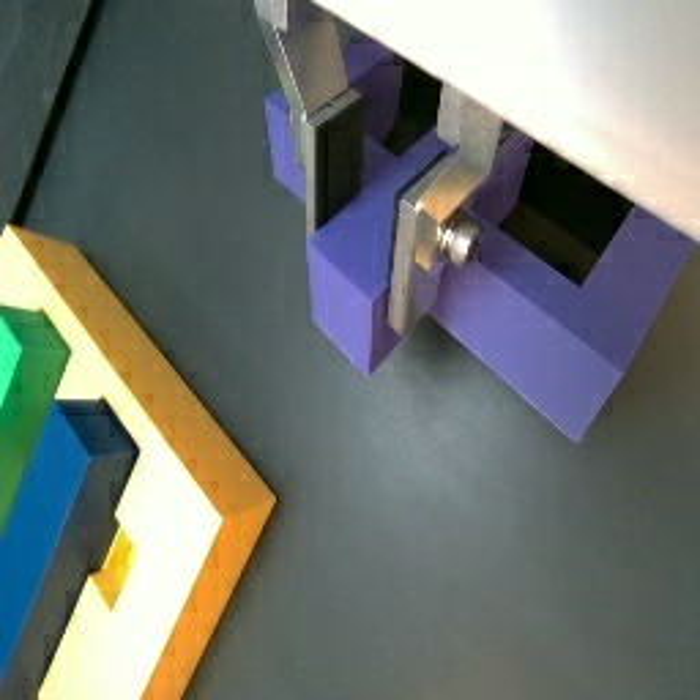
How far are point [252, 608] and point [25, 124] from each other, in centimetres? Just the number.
34.0
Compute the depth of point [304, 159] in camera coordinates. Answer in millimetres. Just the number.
145
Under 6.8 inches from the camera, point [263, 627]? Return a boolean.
false
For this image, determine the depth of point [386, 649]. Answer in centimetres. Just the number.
22.9
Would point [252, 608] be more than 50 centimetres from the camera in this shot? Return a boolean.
false
